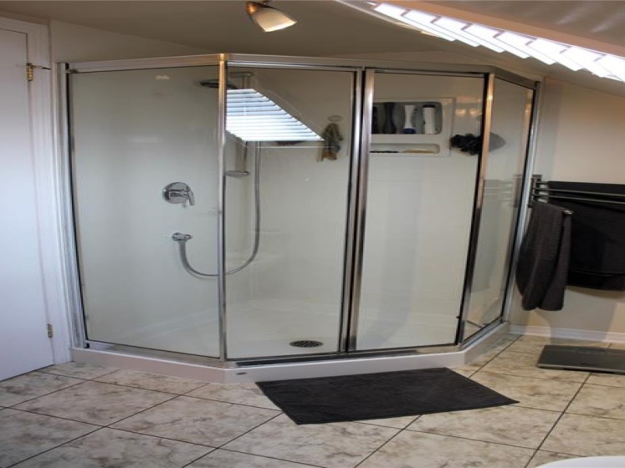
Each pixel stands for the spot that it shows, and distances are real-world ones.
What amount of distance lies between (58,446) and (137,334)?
3.49 feet

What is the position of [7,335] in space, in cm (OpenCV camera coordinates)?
(-160, 53, 302)

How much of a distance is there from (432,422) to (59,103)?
2.54 m

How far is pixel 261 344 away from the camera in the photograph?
10.6ft

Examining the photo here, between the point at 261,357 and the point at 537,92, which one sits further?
the point at 537,92

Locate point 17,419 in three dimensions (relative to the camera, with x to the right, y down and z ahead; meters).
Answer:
(-1.32, 0.83, 2.59)

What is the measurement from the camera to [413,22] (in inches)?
81.0

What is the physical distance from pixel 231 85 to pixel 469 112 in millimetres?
1384

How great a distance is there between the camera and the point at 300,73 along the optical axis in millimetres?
3054

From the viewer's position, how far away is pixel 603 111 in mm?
3734

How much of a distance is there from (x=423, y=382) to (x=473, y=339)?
0.64 meters

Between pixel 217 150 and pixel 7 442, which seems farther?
pixel 217 150

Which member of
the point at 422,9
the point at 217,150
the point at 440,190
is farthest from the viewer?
the point at 440,190

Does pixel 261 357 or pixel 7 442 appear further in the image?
pixel 261 357

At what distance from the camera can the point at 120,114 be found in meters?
3.30

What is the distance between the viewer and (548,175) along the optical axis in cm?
390

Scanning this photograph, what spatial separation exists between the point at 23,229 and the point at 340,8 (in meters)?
1.97

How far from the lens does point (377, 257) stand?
139 inches

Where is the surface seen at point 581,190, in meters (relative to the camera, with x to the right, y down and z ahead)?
(1.71, -0.27, 3.74)

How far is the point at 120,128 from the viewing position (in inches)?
131

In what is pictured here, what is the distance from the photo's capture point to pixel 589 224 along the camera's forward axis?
148 inches

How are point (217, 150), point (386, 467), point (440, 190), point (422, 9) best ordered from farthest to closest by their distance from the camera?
1. point (440, 190)
2. point (217, 150)
3. point (386, 467)
4. point (422, 9)

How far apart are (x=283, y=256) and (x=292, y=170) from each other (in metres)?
0.54
